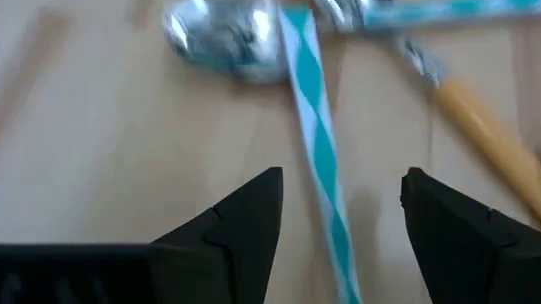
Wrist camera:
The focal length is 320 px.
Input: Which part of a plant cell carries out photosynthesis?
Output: The chloroplast.
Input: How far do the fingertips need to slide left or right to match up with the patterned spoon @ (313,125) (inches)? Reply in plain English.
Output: The horizontal offset in the image from the tool tip to the patterned spoon @ (313,125) is 0.4 inches left.
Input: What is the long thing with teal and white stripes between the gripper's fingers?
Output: It looks like the striped handle of a spoon with a shiny silver head.
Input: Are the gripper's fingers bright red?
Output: No, the gripper's fingers are black.
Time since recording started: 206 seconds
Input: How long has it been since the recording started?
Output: It has been 206 seconds since the recording started.
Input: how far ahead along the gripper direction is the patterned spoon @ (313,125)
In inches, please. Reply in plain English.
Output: Counting only the direction the gripper points, the patterned spoon @ (313,125) is ahead of the jaw tips by 0.8 inches.
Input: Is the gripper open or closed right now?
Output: It's open.
